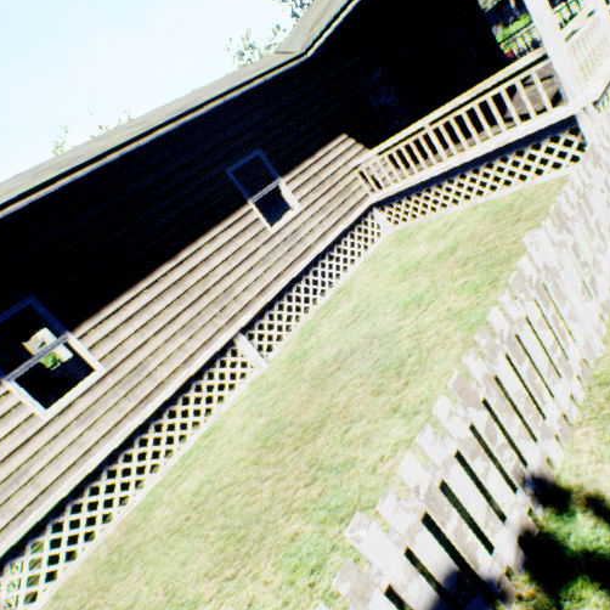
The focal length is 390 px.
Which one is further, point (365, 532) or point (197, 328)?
point (197, 328)

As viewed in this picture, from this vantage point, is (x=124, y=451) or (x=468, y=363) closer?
(x=468, y=363)

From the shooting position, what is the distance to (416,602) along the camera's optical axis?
1.96 m

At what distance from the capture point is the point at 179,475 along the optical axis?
6.52 metres

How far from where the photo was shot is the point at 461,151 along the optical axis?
323 inches

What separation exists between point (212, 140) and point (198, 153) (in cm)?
44

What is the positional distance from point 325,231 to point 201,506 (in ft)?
19.6

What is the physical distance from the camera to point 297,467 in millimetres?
4767

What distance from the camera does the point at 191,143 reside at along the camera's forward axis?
7475 millimetres

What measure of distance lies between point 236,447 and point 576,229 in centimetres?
523

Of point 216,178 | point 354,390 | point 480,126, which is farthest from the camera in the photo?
point 480,126

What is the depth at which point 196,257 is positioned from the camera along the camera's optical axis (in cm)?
737

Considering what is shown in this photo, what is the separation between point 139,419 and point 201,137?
5.30 metres

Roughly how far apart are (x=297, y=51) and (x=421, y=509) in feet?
31.0

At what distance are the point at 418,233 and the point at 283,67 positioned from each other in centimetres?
447

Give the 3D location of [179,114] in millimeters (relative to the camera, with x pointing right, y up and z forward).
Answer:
(-1975, 3005, 6021)

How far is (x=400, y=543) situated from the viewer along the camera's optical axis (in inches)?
77.9

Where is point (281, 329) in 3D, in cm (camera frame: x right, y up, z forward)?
(-55, -56, 927)

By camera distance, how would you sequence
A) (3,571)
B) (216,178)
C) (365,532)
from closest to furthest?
(365,532) < (3,571) < (216,178)

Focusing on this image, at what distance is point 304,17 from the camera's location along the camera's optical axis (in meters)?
12.3

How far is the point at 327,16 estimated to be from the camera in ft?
24.2

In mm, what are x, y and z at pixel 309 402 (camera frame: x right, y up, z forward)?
(69, -1409, 5782)

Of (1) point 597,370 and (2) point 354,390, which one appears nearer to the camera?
(1) point 597,370
